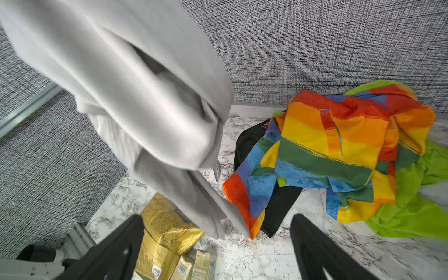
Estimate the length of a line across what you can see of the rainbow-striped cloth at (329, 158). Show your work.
Actual size ≈ 28.9 cm
Edges: (319, 95), (340, 221)
Size in pixels = √((340 - 319)² + (221 - 95)²) = 128 px
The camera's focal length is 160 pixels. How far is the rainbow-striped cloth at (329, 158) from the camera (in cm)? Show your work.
Distance from the camera = focal length · actual size / size in pixels = 160 · 28.9 / 128 = 36.1 cm
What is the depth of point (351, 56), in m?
0.441
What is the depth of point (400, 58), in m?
0.394
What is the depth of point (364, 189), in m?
0.306
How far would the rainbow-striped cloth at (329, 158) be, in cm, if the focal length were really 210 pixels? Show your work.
Distance from the camera = focal length · actual size / size in pixels = 210 · 28.9 / 128 = 47.4 cm
